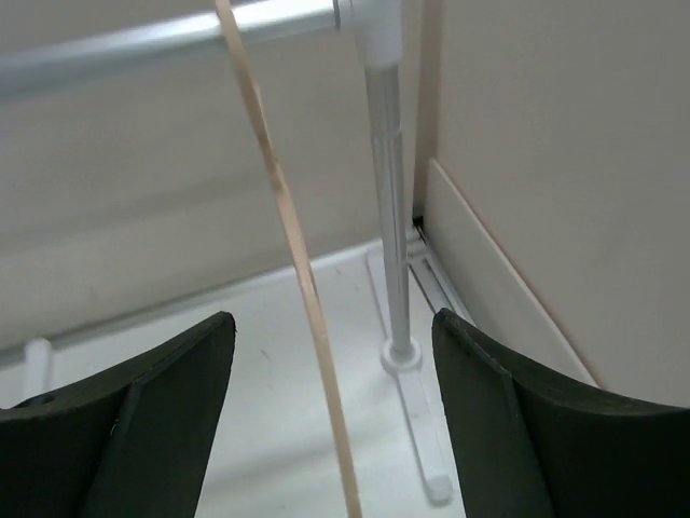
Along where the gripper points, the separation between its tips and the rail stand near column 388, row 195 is 16.3 cm.
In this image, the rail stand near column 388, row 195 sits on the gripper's right.
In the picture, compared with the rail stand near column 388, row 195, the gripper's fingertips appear lower.
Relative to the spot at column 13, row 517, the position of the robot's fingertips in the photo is higher.
